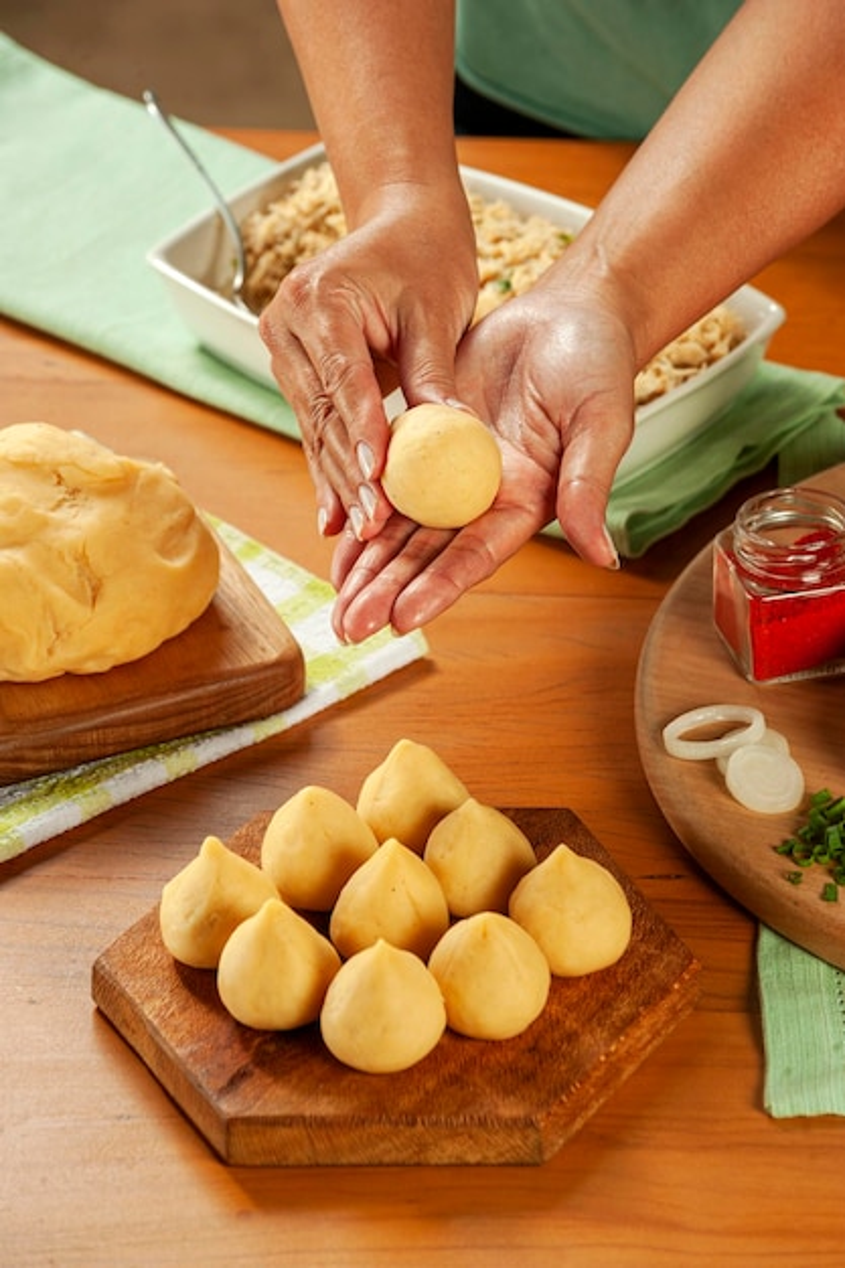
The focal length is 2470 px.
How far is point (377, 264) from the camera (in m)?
1.118
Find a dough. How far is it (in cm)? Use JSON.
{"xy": [276, 969], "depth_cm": 86.7}
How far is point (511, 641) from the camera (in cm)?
113.3
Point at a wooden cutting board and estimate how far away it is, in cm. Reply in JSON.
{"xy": [418, 1098], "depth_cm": 85.8}
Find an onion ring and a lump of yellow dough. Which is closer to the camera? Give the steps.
Onion ring: at (706, 720), depth ≈ 102.7 cm
Lump of yellow dough: at (381, 1011), depth ≈ 84.9 cm
Compare the depths: 84.9 < 102.7
Closer to the camera: lump of yellow dough
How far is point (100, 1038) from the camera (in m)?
0.921
